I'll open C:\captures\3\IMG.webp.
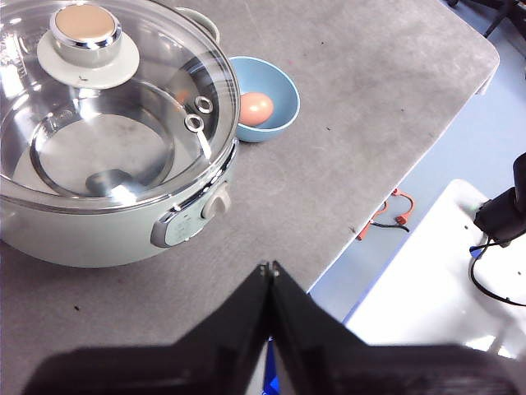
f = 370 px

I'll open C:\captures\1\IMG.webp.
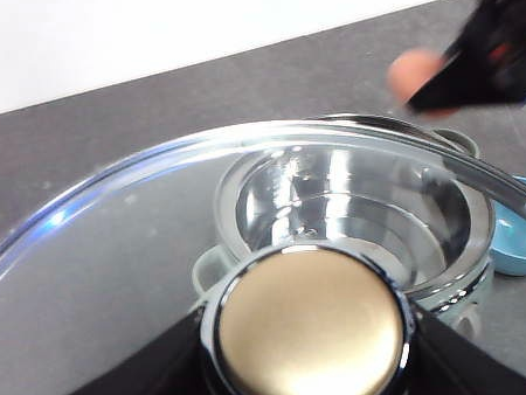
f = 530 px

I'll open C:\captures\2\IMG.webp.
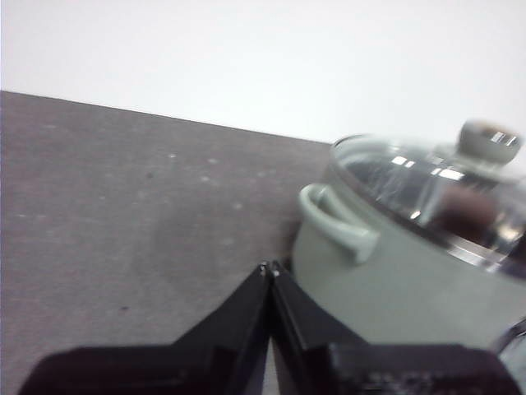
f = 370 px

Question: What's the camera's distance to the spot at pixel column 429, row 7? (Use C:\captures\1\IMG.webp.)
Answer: About 1014 mm.

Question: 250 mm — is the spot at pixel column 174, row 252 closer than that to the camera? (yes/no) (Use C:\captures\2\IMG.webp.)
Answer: No.

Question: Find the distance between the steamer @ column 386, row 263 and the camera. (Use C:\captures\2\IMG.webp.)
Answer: About 252 mm.

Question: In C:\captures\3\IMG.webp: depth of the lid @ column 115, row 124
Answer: About 397 mm.

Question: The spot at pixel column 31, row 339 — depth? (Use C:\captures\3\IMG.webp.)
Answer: About 327 mm.

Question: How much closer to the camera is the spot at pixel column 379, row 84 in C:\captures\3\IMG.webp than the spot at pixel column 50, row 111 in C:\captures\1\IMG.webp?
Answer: 201 mm.

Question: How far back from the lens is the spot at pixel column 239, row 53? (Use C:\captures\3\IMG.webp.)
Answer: About 566 mm.

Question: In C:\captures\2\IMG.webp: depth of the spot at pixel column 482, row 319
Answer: About 229 mm.

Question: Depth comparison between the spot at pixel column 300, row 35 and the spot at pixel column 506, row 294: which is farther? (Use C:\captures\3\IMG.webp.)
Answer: The spot at pixel column 300, row 35.

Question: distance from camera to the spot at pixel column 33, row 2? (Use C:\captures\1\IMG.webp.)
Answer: About 745 mm.

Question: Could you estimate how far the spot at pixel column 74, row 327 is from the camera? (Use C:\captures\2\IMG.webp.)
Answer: About 276 mm.

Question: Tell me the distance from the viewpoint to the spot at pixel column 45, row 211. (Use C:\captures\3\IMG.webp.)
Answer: About 253 mm.

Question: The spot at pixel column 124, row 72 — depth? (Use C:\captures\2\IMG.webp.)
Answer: About 707 mm.

